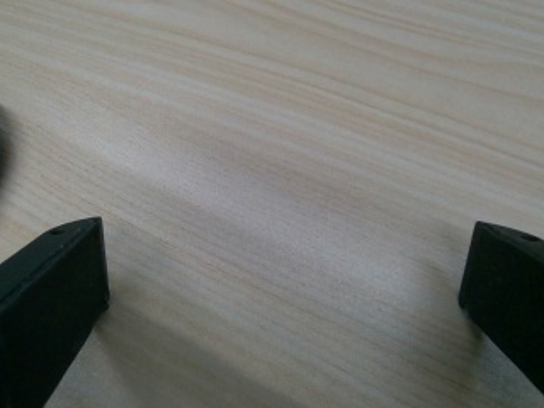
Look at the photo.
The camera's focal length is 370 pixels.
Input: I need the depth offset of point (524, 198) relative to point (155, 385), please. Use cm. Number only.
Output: 2.9
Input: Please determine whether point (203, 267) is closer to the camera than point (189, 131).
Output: Yes.
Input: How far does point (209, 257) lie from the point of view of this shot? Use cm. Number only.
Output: 10.1
